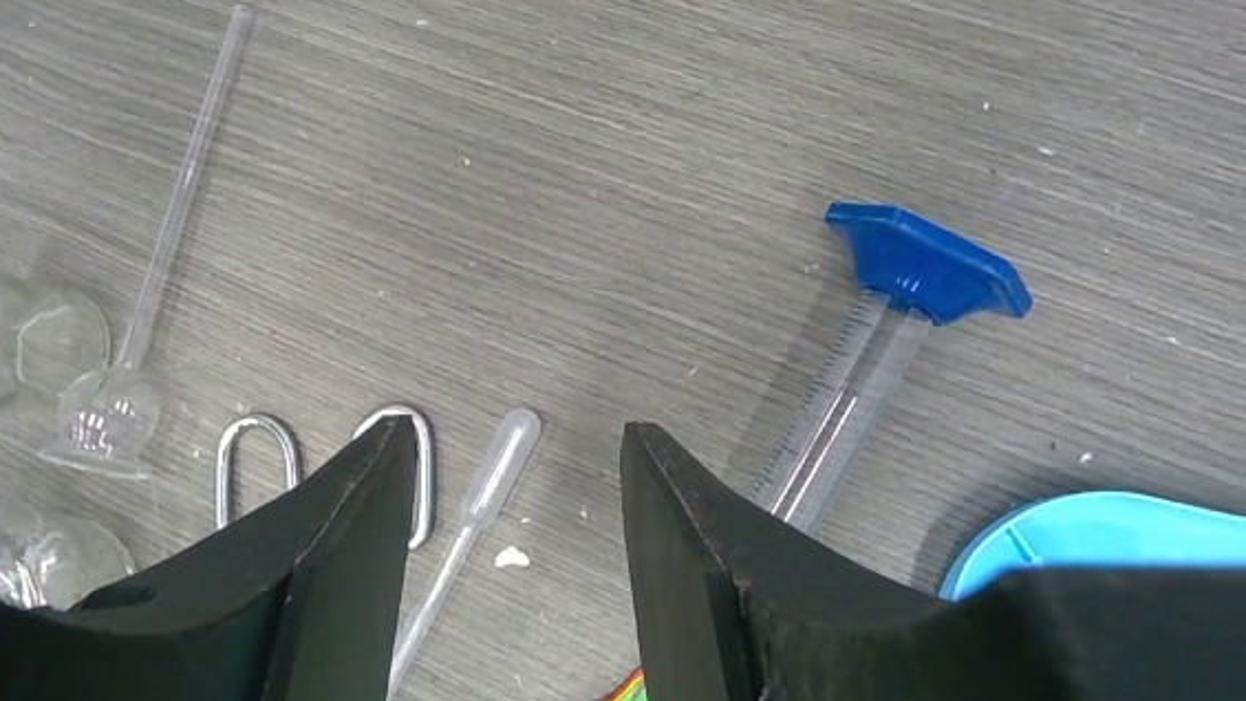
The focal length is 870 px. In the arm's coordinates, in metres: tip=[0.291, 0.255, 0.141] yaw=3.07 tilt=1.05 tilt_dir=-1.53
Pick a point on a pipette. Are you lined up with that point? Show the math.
Pipette: pixel (519, 435)
Spot straight below the gripper: (603, 459)
Gap right in the image: about -0.026 m
Gap up in the image: about 0.008 m
Image right, in the arm's axes = (cos(yaw), sin(yaw)) = (cos(3.07), sin(3.07)) = (-0.997, 0.072)
Image up, in the arm's axes = (-sin(yaw), cos(yaw)) = (-0.072, -0.997)
Move = gap right * image right + gap up * image up = -0.026 * (-0.997, 0.072) + 0.008 * (-0.072, -0.997) = (0.025, -0.010) m
Goal = tip + move = (0.291, 0.255) + (0.025, -0.010) = (0.316, 0.245) m
Distance to move = sqrt(0.025^2 + (-0.010)^2) = 0.027 m
Lined up (within 0.02 m)? 0.027 >= 0.02, so no
